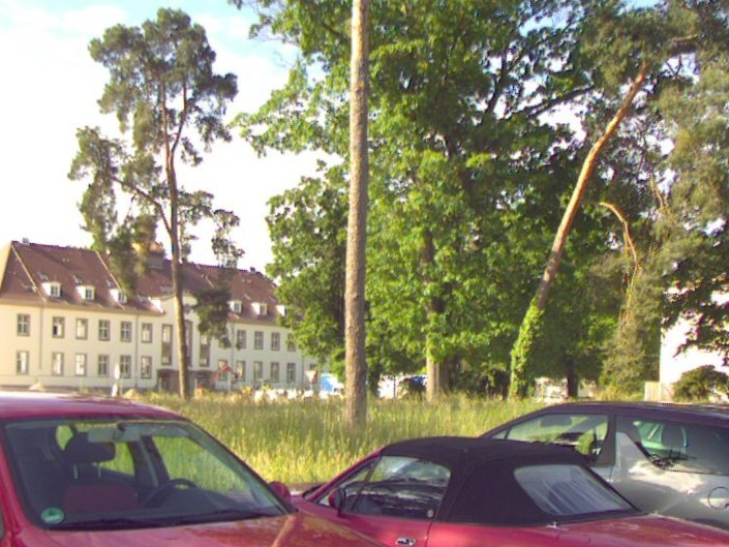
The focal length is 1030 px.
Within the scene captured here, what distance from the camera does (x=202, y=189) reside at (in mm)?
57600

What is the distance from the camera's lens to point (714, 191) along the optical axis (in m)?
45.6

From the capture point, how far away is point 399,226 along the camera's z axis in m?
48.4

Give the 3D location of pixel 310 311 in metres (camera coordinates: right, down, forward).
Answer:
(-3.96, 2.72, 74.33)

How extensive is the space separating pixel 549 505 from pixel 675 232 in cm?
4350

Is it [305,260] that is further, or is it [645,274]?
[305,260]

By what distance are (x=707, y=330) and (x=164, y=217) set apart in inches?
1128

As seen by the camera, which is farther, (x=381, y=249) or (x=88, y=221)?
(x=88, y=221)

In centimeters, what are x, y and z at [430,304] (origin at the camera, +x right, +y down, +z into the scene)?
(296, 143, 4873)

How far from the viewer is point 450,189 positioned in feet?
164

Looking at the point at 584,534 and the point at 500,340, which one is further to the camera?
the point at 500,340

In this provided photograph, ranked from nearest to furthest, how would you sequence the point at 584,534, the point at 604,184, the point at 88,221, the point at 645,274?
1. the point at 584,534
2. the point at 645,274
3. the point at 604,184
4. the point at 88,221

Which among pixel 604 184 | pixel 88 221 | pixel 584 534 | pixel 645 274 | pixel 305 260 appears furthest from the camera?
pixel 305 260

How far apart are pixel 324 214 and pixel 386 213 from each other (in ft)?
85.9

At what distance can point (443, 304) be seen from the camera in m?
49.2

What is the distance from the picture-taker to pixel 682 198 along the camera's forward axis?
152 ft

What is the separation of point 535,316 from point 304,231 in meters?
36.3

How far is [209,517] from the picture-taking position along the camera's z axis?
13.2ft

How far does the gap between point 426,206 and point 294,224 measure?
28308mm

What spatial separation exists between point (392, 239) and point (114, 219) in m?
16.8

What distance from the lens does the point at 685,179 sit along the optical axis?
4361cm

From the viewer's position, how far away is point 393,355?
72961mm

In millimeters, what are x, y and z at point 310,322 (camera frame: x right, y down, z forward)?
(-4133, 3485, 76478)
